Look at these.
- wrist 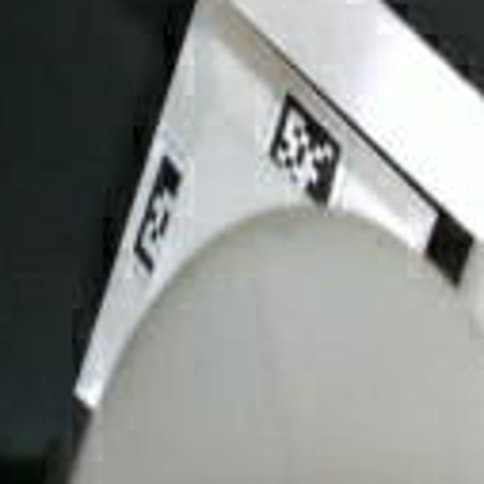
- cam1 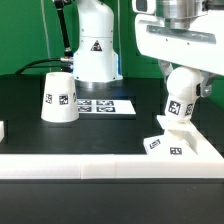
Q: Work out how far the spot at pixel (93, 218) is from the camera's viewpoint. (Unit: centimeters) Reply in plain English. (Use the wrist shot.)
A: Its depth is about 20.4 centimetres.
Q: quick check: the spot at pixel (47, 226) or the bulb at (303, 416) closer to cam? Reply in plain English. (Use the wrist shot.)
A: I'd say the bulb at (303, 416).
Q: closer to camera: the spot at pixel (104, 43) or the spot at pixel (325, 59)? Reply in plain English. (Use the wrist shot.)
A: That would be the spot at pixel (325, 59).
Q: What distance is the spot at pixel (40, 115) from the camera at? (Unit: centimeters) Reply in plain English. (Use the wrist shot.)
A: Approximately 20.2 centimetres.
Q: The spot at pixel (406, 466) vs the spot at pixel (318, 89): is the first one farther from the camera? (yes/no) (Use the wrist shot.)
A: No
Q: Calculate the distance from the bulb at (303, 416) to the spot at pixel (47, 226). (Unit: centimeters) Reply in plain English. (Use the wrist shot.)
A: Straight line: 15.6 centimetres.
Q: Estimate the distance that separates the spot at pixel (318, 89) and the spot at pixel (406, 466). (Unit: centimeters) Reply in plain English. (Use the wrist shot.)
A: I get 10.3 centimetres.
